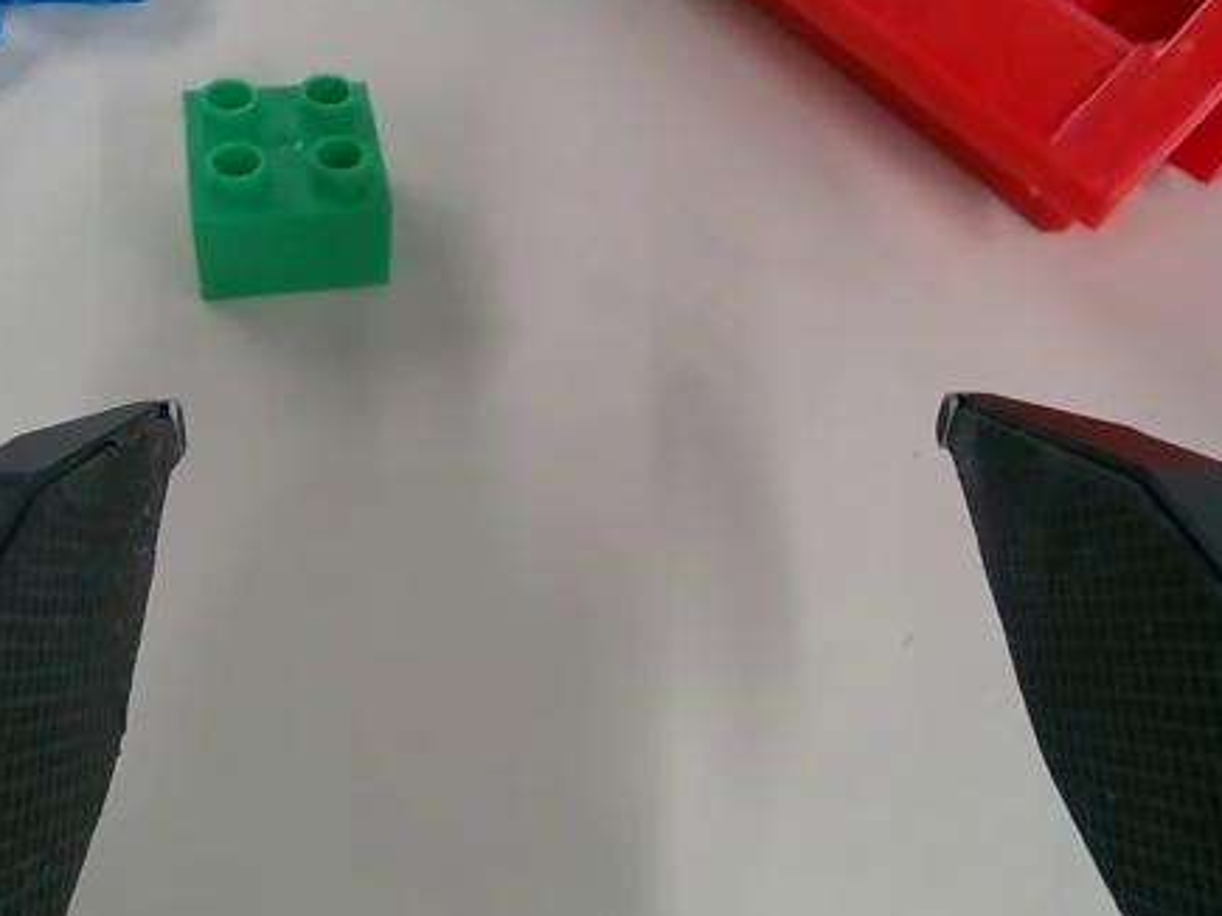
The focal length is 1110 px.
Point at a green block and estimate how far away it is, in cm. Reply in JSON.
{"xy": [285, 181], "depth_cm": 17.7}
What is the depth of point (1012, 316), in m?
0.201
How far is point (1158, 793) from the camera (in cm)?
7.0
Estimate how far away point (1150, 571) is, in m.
0.072
